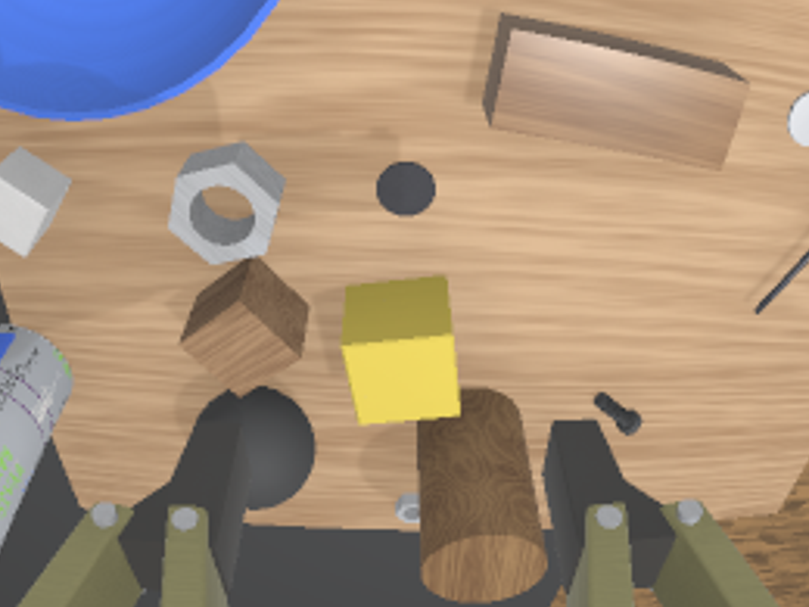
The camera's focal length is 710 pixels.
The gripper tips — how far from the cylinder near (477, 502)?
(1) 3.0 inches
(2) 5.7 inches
(2)
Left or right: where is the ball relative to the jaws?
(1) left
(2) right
(1)
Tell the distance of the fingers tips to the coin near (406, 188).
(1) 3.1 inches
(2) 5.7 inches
(2)
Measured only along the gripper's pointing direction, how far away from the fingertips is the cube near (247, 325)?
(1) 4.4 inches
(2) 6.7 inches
(1)
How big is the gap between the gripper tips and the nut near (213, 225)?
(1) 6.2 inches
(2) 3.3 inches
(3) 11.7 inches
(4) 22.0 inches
(1)
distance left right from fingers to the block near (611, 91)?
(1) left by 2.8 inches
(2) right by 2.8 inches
(2)
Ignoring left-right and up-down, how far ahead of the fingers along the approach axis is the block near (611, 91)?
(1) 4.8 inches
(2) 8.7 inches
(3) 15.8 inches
(1)
